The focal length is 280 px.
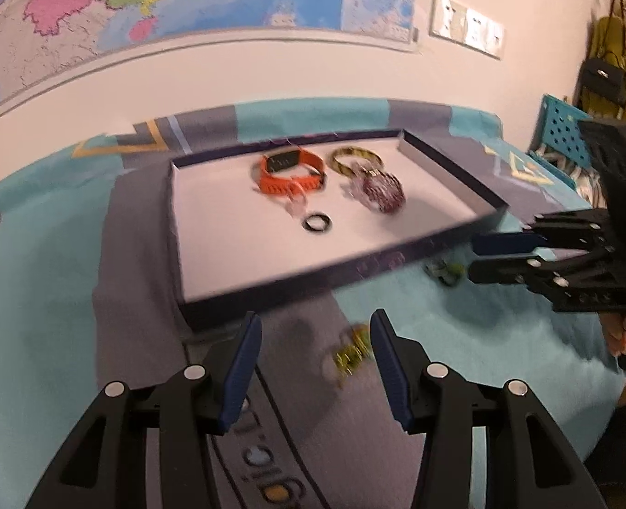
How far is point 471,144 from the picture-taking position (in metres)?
0.43

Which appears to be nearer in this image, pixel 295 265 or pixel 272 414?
pixel 272 414

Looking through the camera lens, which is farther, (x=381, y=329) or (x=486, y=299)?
(x=486, y=299)

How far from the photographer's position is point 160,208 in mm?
236

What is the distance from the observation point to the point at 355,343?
0.515 ft

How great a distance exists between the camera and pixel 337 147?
321mm

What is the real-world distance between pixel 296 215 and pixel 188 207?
10.0cm

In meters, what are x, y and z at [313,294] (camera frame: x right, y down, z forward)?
(0.000, 0.026, 0.179)

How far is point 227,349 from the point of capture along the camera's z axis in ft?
0.30

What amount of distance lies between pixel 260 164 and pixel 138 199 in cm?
13.1

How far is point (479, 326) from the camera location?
17.2 cm

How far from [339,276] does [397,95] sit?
411mm

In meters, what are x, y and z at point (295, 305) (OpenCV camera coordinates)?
(-0.011, 0.033, 0.179)

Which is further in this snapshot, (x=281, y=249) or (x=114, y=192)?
(x=114, y=192)

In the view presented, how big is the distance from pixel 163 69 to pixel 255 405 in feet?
1.25

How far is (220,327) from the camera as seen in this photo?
16.2 centimetres

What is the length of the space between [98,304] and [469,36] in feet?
2.28

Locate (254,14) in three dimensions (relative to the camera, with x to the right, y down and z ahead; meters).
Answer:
(-0.078, -0.310, 0.262)

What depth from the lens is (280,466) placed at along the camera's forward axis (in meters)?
0.11

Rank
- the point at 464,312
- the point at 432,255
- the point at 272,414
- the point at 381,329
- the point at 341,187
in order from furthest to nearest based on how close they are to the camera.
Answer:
1. the point at 341,187
2. the point at 432,255
3. the point at 464,312
4. the point at 272,414
5. the point at 381,329

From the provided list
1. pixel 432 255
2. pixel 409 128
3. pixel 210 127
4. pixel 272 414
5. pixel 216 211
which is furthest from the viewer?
pixel 409 128

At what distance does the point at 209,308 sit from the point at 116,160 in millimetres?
303

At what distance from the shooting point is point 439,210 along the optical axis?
0.27 m
